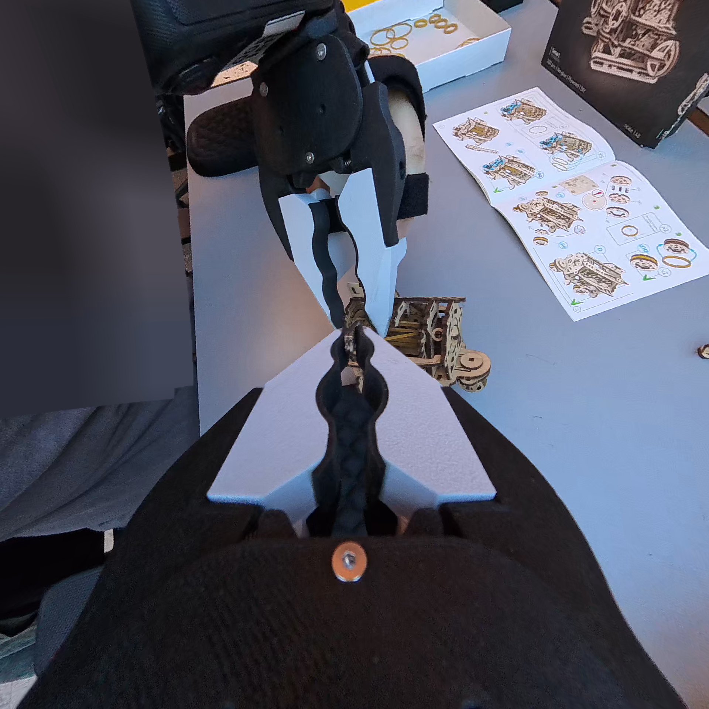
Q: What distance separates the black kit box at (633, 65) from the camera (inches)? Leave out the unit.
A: 11.8
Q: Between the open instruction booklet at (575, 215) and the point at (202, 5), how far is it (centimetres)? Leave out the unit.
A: 33.9
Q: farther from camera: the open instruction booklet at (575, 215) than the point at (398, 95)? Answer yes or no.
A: yes
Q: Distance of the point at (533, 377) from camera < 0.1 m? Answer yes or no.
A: no
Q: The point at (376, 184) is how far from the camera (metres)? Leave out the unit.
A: 0.156
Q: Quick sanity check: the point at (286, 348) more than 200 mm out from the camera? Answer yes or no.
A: yes
